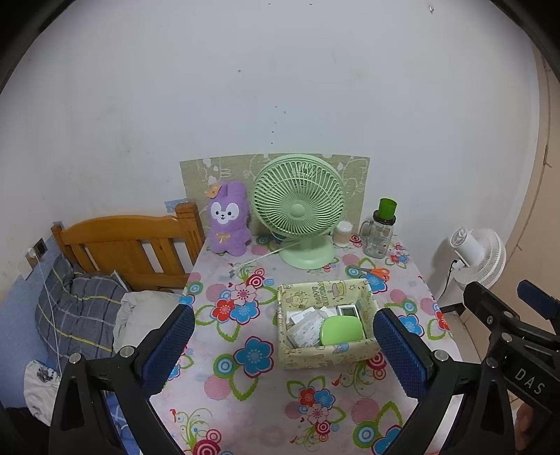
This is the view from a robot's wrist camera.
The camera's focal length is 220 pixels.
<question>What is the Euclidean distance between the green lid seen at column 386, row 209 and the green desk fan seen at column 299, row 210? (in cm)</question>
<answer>My estimate is 27.3 centimetres.</answer>
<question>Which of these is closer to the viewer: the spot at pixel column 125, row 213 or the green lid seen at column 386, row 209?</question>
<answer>I'd say the green lid seen at column 386, row 209.</answer>
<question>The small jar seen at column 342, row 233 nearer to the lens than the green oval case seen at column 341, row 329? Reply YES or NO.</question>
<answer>NO.</answer>
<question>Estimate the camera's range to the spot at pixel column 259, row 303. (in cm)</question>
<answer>Close to 51.8 centimetres.</answer>
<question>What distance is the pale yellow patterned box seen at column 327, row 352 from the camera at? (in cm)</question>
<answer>About 32.0 centimetres.</answer>
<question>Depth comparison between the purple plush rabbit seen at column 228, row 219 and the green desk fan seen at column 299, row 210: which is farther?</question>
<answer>I'd go with the purple plush rabbit.</answer>
